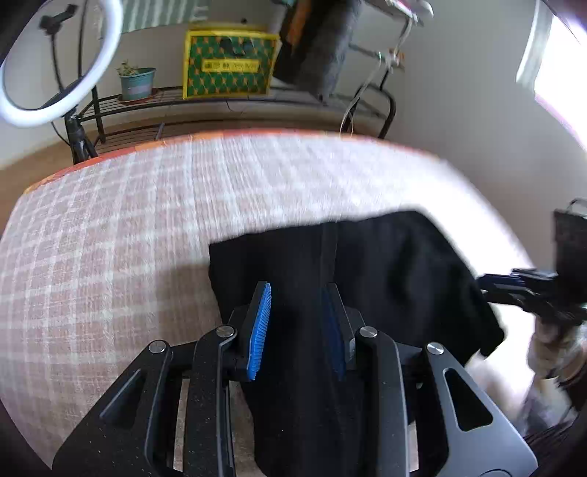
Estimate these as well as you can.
1. Tell which is farther away: point (120, 261) or the plaid bed cover at pixel (147, 220).
the plaid bed cover at pixel (147, 220)
2. please estimate depth for point (232, 135)
362mm
3. If you measured straight from the plaid bed cover at pixel (147, 220) to the potted plant at pixel (136, 83) with a ruler, what would you get?
732mm
4. How far is the potted plant at pixel (136, 83) from where the picture was taken?
534mm
